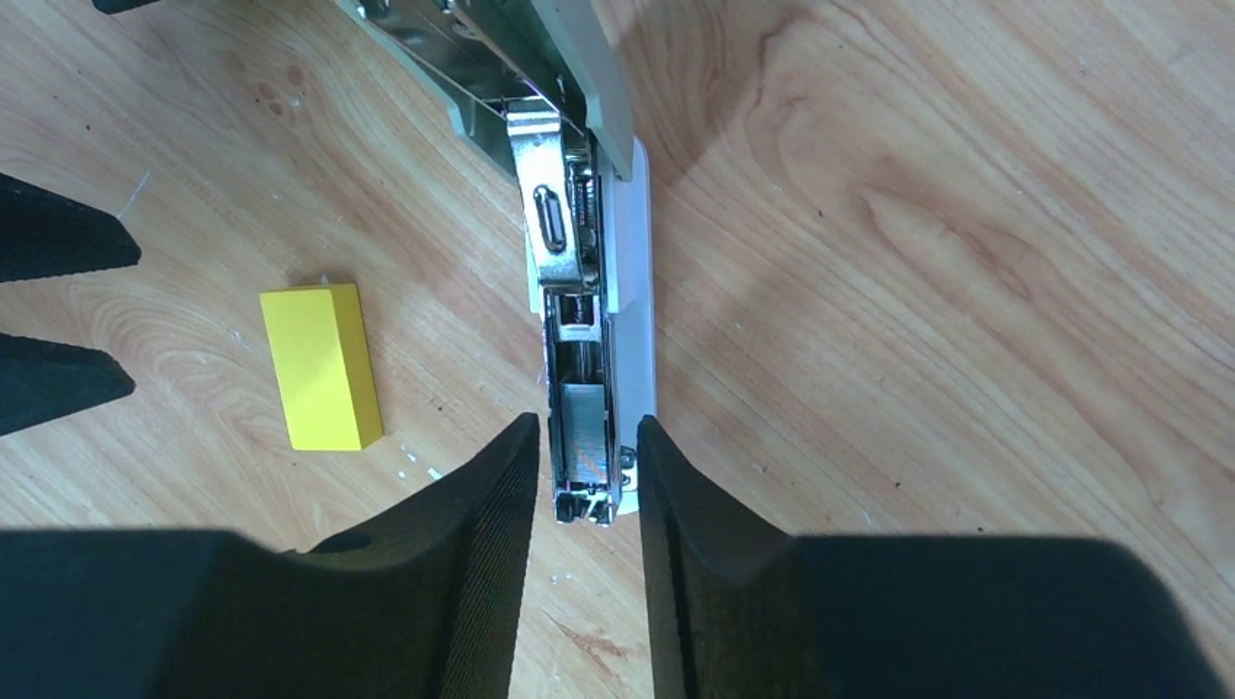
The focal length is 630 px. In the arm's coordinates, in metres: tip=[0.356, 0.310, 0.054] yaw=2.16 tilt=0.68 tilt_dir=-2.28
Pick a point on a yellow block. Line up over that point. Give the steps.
Yellow block: at (315, 326)
Going straight down, the gripper lands at: (590, 423)
Gap right in the picture ≈ -0.086 m
Gap up in the picture ≈ 0.018 m
Picture right, in the arm's axes = (cos(yaw), sin(yaw)) = (cos(2.16), sin(2.16)) = (-0.556, 0.831)
Picture up, in the arm's axes = (-sin(yaw), cos(yaw)) = (-0.831, -0.556)
Move = gap right * picture right + gap up * picture up = -0.086 * (-0.556, 0.831) + 0.018 * (-0.831, -0.556) = (0.033, -0.081) m
Target = tip + move = (0.356, 0.310) + (0.033, -0.081) = (0.389, 0.229) m
Distance to move = sqrt(0.033^2 + (-0.081)^2) = 0.087 m
Lined up to begin with (within 0.02 m)? 0.087 >= 0.02, so no
